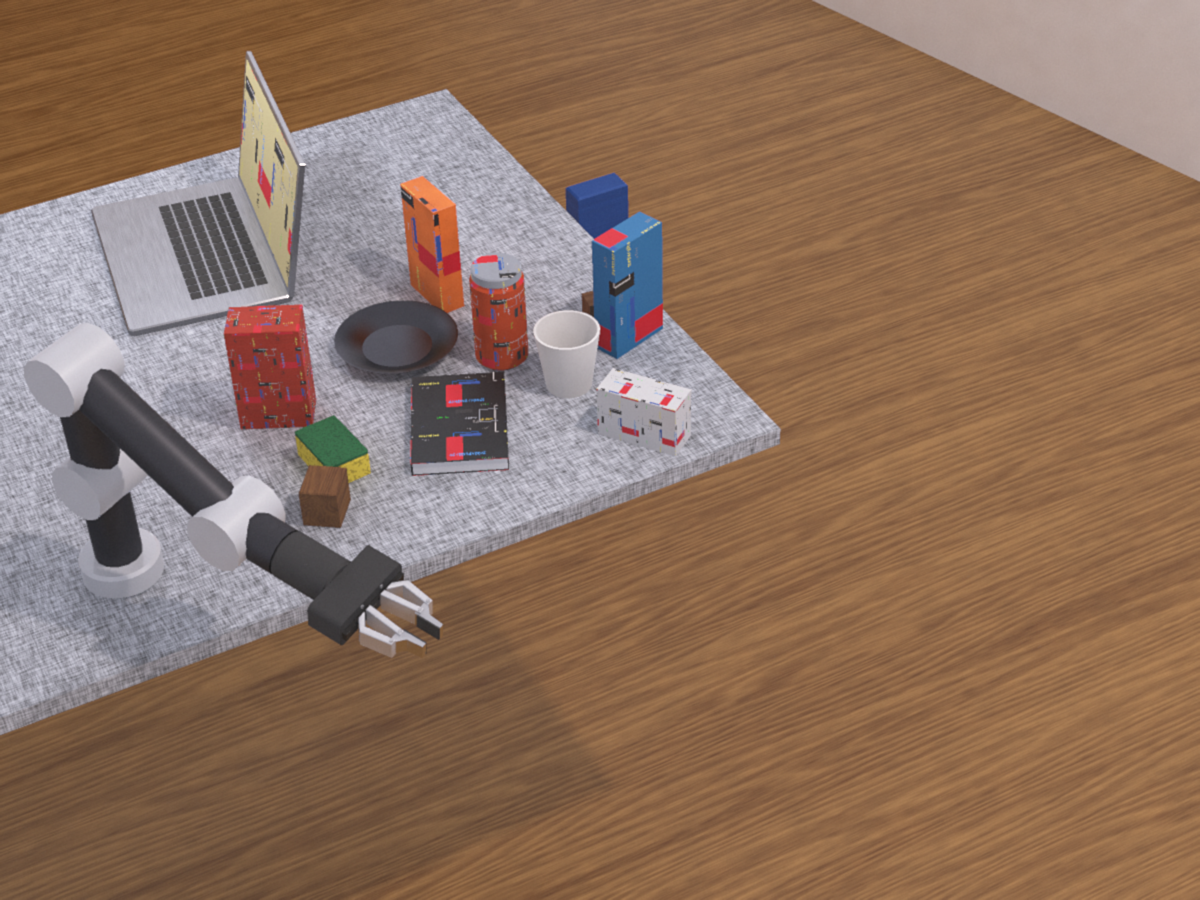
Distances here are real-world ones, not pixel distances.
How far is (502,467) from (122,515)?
48.8cm

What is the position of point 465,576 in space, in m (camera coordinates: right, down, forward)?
(-0.254, 0.238, 3.792)

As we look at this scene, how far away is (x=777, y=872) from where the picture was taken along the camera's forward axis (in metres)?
3.234

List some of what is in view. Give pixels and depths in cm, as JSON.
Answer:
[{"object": "box", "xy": [432, 244], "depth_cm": 277.2}, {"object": "block", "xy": [324, 496], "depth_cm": 246.1}]

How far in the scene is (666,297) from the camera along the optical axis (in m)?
4.477

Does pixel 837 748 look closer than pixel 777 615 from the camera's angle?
Yes

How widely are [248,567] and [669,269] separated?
2267 mm

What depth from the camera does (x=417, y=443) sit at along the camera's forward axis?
258.6cm

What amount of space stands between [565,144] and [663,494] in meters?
1.356

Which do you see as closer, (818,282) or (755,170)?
(818,282)

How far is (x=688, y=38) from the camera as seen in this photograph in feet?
17.733

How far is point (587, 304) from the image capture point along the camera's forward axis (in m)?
2.796

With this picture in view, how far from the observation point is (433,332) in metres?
2.795

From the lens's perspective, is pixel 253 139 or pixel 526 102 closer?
pixel 253 139

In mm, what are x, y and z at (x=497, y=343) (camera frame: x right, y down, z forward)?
(-138, -143, 2699)

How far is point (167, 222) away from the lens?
3.019 metres

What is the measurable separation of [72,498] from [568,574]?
5.161 feet

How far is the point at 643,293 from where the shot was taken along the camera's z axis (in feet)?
8.942
